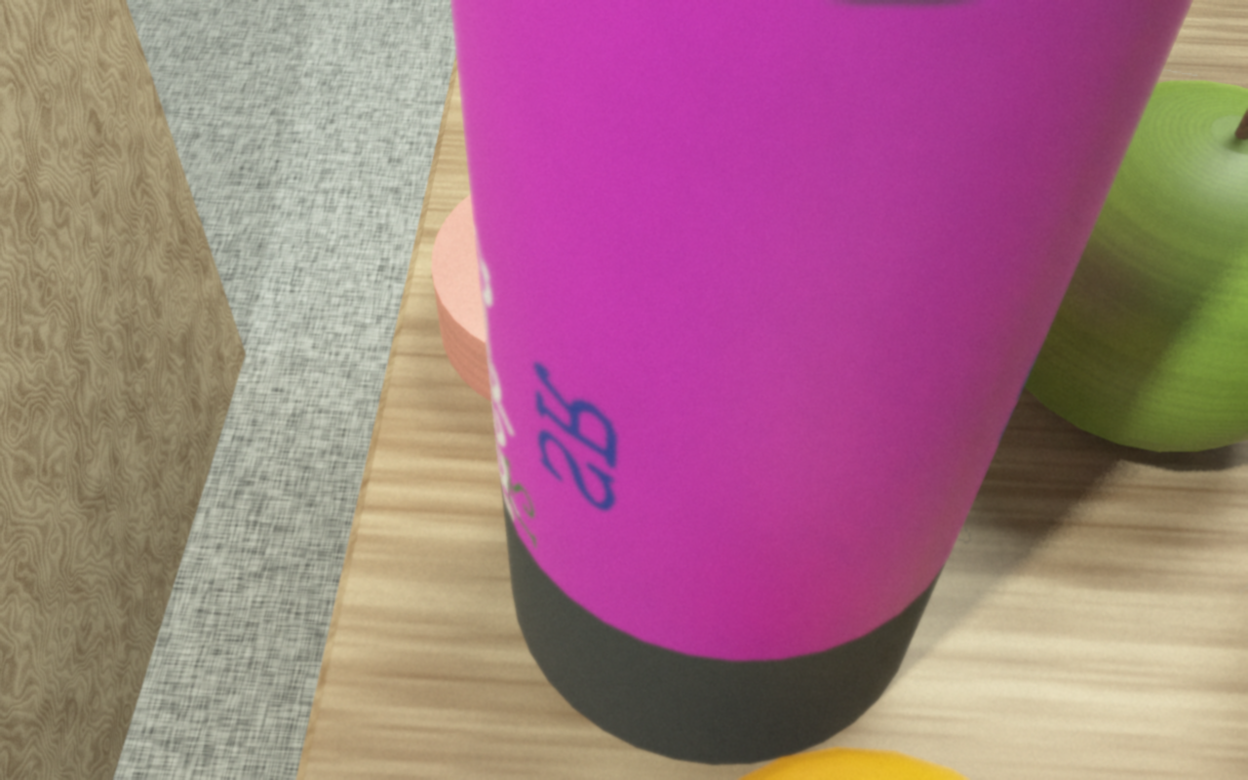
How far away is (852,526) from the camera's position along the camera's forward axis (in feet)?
0.509

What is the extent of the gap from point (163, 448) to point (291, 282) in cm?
27.7

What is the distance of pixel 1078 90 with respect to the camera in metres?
0.107

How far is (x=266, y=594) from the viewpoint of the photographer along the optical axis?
0.967 metres

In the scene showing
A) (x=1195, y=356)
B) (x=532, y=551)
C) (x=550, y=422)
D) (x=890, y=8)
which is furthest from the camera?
(x=1195, y=356)

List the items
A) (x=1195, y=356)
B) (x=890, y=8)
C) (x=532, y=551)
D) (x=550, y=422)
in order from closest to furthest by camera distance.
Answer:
(x=890, y=8), (x=550, y=422), (x=532, y=551), (x=1195, y=356)

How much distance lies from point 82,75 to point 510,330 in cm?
72.1

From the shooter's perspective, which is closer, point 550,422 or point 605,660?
point 550,422

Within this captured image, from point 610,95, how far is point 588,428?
5.1 centimetres

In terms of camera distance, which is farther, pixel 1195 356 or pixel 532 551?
pixel 1195 356

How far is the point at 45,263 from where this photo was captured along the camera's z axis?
2.418 ft

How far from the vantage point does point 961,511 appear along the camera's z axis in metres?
0.174

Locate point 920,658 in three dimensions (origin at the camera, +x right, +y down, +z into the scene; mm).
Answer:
(53, 48, 226)

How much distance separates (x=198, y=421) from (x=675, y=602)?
90.3 cm

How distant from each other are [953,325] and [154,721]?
89.3cm

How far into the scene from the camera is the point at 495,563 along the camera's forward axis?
236 mm

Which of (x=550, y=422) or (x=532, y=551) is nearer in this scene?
(x=550, y=422)

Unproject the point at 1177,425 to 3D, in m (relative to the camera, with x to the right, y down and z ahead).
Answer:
(0.099, 0.006, 0.224)

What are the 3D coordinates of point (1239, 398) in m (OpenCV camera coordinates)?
(0.106, 0.001, 0.216)

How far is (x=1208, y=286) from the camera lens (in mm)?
208

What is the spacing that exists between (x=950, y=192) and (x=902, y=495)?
0.052 meters

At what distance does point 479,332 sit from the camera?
0.806 feet

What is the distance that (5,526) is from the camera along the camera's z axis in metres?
0.707
